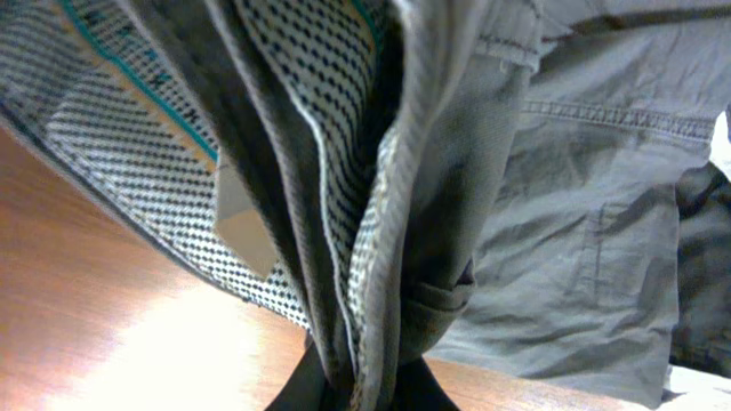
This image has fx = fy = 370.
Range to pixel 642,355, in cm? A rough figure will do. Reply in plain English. The camera sees pixel 642,355 at a depth of 28 cm.
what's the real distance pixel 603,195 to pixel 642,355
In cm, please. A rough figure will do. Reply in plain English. The direct distance between pixel 603,195 and pixel 642,355 works out to 13 cm.
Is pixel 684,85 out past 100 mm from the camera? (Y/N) Y
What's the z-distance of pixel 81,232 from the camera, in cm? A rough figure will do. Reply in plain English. The z-distance from the camera to pixel 81,232 is 38 cm.
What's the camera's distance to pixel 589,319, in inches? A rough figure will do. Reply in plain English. Measured from the camera, pixel 589,319 is 11 in away.
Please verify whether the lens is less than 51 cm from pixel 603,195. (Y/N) Y
